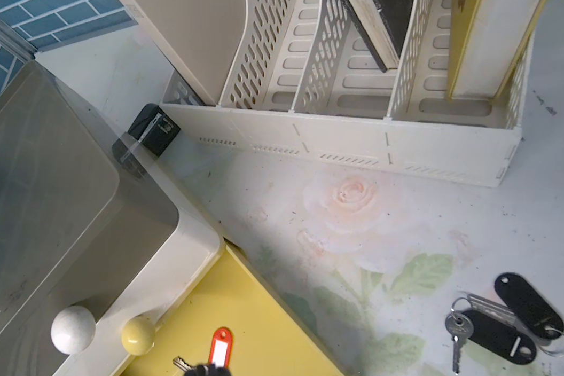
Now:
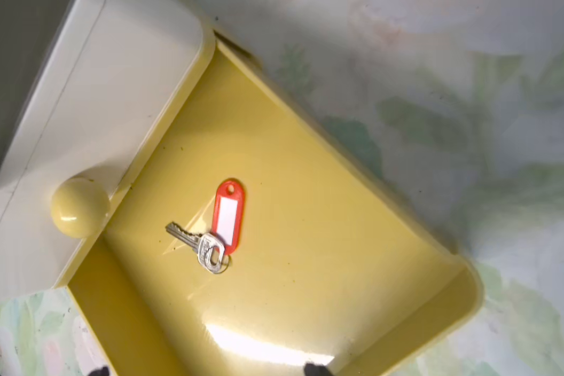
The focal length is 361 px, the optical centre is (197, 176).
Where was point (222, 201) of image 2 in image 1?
[217, 343]
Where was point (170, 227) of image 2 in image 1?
[176, 360]
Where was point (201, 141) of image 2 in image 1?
[204, 299]
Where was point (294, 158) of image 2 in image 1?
[265, 318]
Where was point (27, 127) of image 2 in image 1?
[132, 285]
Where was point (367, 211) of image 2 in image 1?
[309, 356]
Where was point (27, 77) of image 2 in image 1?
[143, 262]
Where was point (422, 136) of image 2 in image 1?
[337, 311]
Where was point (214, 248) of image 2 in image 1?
out of view
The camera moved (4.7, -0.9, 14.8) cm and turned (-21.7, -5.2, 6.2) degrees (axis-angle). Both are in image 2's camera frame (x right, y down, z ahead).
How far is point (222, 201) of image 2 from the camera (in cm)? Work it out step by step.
Match in image 1: (217, 343)
Lens distortion: small, but non-square pixels can throw off triangulation
Depth ≈ 25.6 cm
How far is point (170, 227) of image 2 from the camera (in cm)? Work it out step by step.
Match in image 1: (176, 360)
Lens distortion: small, but non-square pixels can throw off triangulation
Depth ≈ 27.9 cm
